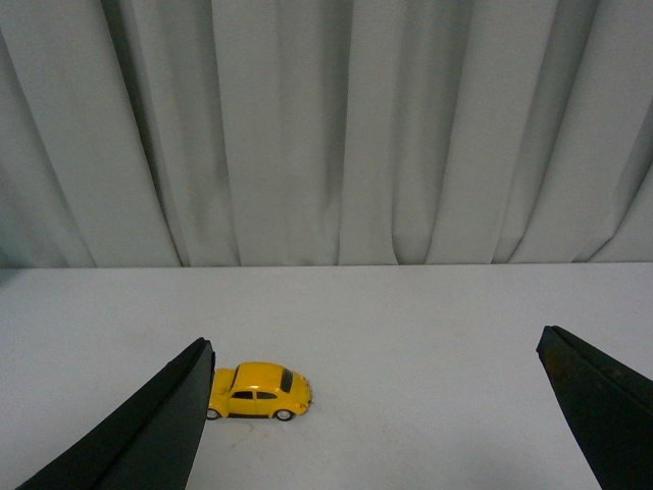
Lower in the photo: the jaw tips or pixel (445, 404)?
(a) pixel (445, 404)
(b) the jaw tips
a
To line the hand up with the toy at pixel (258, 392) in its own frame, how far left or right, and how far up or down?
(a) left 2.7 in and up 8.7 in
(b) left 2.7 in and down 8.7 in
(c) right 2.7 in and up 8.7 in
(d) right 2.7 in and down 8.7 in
b
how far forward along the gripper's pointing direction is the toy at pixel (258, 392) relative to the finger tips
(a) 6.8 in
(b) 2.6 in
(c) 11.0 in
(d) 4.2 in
a
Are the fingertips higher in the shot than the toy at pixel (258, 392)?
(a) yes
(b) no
a
